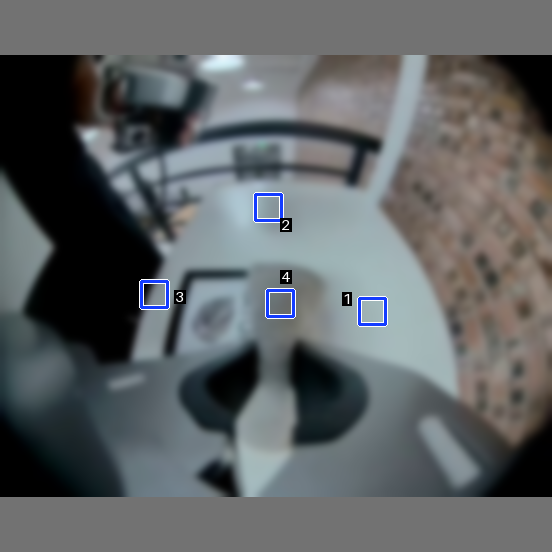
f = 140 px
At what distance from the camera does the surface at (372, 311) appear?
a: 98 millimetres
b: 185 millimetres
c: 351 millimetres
b
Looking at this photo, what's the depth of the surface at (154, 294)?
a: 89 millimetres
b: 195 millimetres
b
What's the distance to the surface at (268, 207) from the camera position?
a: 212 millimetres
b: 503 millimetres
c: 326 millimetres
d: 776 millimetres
c
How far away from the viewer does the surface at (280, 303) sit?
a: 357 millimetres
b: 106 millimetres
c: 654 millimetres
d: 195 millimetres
b
